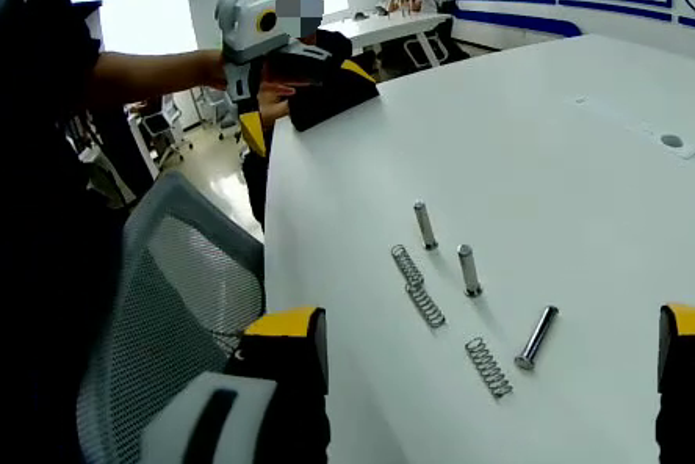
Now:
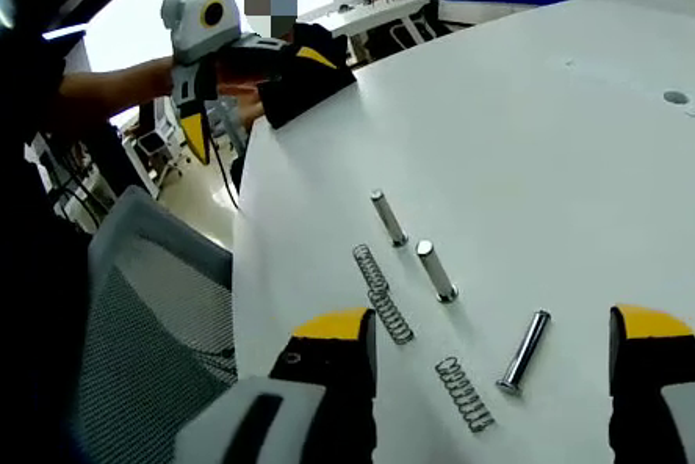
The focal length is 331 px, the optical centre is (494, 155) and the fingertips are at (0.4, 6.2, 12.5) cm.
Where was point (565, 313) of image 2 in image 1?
[570, 310]
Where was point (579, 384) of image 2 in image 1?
[582, 365]
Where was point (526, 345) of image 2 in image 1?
[537, 332]
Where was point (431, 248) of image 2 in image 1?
[470, 250]
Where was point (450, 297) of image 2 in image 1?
[475, 292]
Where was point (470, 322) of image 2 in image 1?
[491, 312]
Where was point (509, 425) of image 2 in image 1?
[524, 393]
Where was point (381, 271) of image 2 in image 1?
[416, 268]
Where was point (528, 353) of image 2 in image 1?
[539, 338]
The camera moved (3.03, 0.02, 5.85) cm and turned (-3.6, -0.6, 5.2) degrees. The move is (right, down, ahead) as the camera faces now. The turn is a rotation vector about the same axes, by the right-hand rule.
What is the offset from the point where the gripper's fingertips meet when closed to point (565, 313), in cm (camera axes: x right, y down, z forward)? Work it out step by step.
Same point in image 1: (570, 310)
Lens distortion: large, but it has little effect on this depth
Without the rotation = (570, 310) rotated by (3.6, 0.6, -5.2) degrees = (584, 278)
Disparity in y = 278 - 313 = -35 px
Pixels from centre = 278 - 155 = 123 px
Depth = (focal length · move down - pixels from centre · move ahead) / disparity = (331 · 0.02 - 123 · 5.85) / (-35) = (6.62 - 719.55) / (-35) = -712.93 / (-35) = 20.4 cm
Right of the camera ≈ 4.9 cm
Down from the camera ≈ 10.8 cm
Offset = (right, down, depth) - fingertips = (4.9, 10.8, 20.4) - (0.4, 6.2, 12.5) = (4.5, 4.6, 7.9) cm
Would closing now pinch that exact spot? no
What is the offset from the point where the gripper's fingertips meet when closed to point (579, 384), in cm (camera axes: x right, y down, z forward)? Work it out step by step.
Same point in image 1: (582, 365)
Lens distortion: too large to triangulate
Depth ≈ 15.8 cm
Right of the camera ≈ 5.1 cm
Down from the camera ≈ 13.7 cm
Offset = (right, down, depth) - fingertips = (5.1, 13.7, 15.8) - (0.4, 6.2, 12.5) = (4.7, 7.5, 3.3) cm
Would closing now pinch that exact spot? no
